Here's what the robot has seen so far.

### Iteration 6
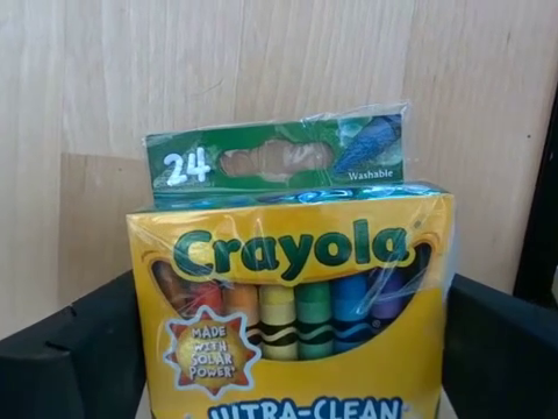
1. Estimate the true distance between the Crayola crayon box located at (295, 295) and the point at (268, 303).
0.6 cm

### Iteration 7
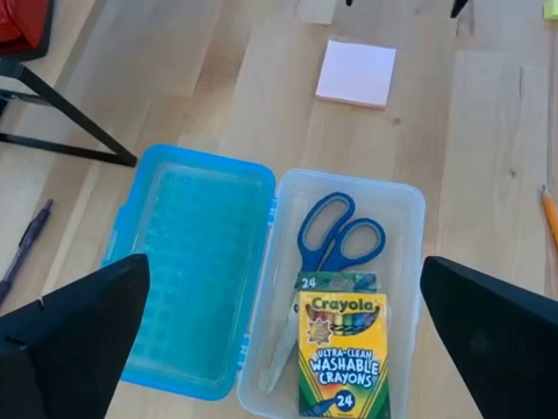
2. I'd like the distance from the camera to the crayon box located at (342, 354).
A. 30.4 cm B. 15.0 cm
A

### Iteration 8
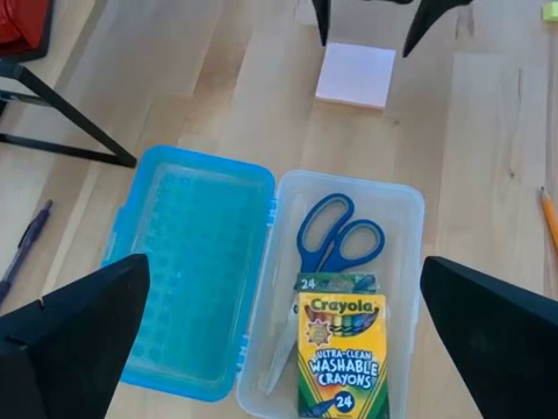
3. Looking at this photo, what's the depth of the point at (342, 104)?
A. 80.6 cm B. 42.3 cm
B

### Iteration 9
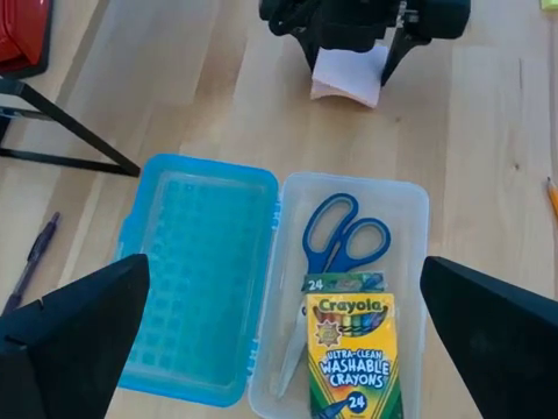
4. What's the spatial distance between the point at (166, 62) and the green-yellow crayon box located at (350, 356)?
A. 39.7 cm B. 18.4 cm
A
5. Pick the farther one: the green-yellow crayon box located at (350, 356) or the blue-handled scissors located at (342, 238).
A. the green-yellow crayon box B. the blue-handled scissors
B
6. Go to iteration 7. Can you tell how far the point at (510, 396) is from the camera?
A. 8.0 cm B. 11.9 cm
A

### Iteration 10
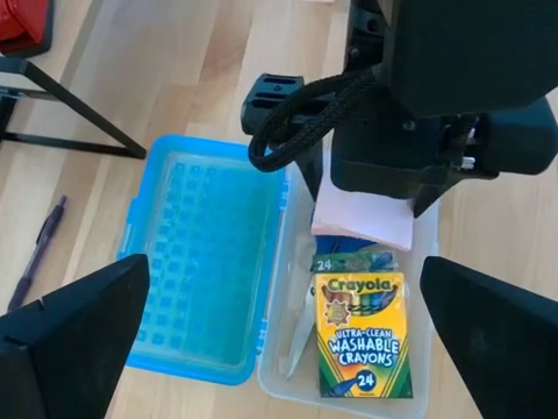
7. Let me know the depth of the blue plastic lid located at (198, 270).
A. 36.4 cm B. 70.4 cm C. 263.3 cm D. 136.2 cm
A
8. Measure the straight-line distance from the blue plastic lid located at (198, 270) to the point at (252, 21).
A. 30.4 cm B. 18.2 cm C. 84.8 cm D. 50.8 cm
A
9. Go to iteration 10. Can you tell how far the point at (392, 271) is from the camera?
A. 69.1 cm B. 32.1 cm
B
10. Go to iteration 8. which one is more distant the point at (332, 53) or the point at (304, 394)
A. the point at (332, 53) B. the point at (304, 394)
A
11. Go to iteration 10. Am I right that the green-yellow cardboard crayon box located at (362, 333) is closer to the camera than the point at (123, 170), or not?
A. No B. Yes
B
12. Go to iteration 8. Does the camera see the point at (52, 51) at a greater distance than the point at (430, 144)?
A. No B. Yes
A
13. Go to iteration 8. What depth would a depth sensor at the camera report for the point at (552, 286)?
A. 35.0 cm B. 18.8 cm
A
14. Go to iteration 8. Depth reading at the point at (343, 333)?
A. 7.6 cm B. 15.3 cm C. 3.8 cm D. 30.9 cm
D
